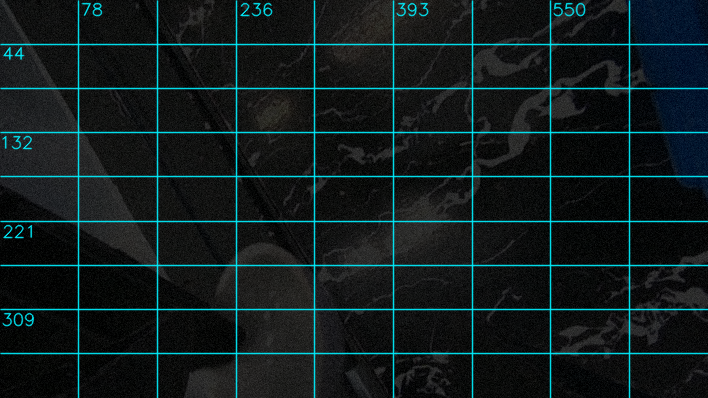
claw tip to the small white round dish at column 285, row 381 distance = 0.9 in
